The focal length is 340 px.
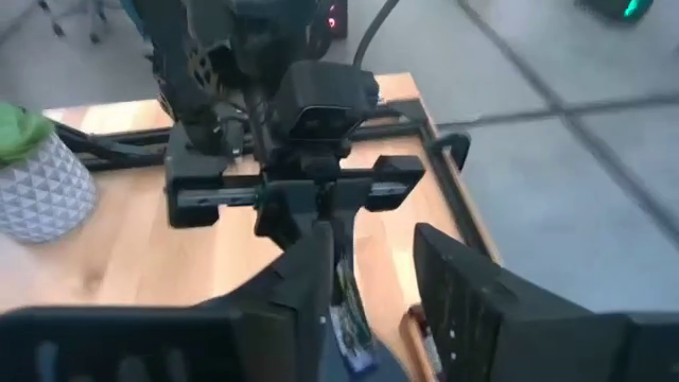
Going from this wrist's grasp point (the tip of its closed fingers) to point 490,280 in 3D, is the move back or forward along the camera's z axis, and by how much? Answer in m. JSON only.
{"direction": "back", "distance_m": 0.040}

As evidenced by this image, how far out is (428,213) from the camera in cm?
49.6

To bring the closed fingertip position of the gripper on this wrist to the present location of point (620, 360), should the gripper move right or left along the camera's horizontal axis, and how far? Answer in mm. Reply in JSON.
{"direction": "right", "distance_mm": 21}

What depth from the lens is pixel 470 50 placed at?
240.0 cm

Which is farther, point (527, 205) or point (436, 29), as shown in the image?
point (436, 29)

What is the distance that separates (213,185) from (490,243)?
14.43 inches

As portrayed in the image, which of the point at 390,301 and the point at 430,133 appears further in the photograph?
the point at 430,133

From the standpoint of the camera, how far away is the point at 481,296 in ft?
0.215

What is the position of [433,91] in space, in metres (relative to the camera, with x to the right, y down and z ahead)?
(0.571, -0.604, 2.078)

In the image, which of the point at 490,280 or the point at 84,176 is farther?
the point at 84,176

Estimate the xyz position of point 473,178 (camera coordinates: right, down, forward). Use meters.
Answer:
(0.634, -0.058, 1.615)

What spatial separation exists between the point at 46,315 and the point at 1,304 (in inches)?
22.12

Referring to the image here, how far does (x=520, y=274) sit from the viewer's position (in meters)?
1.289

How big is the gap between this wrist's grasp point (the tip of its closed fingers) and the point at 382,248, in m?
0.360

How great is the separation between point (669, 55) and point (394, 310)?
3011mm

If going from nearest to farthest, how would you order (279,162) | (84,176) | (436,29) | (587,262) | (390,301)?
(279,162) → (390,301) → (84,176) → (587,262) → (436,29)

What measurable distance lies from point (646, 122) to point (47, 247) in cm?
253.2

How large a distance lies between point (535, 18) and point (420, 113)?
9.111ft

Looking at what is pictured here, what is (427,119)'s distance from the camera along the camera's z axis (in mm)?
597

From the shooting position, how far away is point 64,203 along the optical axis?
46.1 centimetres

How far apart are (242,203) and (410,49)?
2.487 metres

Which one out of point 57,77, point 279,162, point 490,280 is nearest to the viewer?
point 490,280

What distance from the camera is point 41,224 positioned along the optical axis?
45.2 centimetres

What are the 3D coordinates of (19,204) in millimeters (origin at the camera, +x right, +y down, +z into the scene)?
(-400, 17, 423)

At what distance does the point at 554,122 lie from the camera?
1865mm

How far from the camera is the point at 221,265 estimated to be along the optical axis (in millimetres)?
448

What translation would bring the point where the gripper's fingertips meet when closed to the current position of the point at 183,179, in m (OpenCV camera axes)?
(-0.103, -0.025, 0.093)
